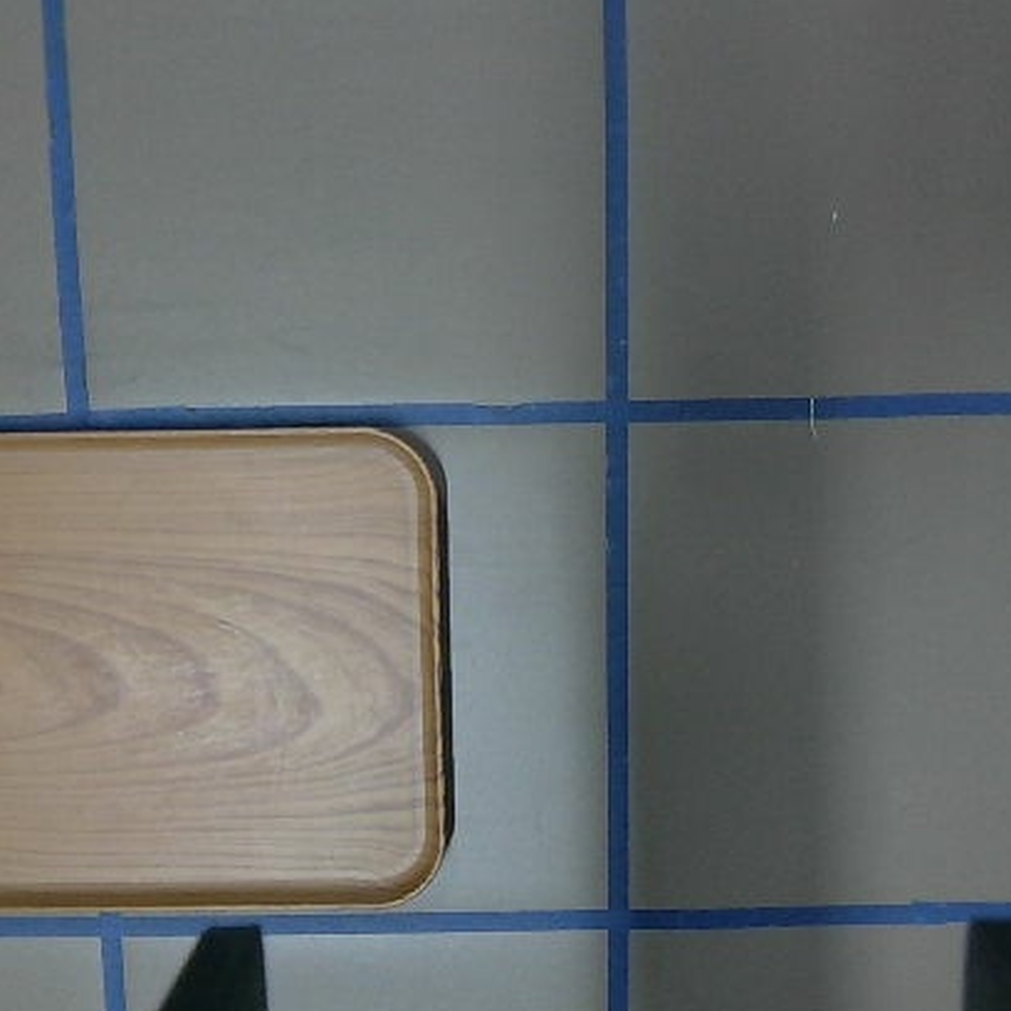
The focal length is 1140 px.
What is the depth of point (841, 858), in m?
0.538
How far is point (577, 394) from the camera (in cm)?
51.2
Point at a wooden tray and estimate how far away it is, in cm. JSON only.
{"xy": [92, 671], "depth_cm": 52.7}
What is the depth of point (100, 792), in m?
0.534
